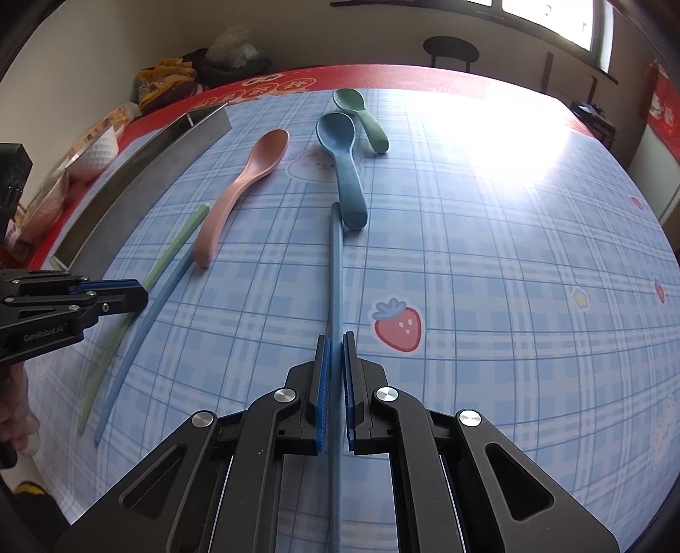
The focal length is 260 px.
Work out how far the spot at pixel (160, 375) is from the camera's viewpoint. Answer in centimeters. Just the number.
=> 13.0
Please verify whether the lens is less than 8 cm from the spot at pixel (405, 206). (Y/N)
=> N.
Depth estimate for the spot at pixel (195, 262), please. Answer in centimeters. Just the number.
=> 17.2
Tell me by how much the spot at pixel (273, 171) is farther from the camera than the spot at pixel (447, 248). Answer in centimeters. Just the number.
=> 6.3
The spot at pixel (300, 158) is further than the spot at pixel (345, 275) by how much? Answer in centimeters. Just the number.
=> 7.1
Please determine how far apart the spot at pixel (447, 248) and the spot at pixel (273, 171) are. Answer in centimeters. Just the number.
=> 16.1
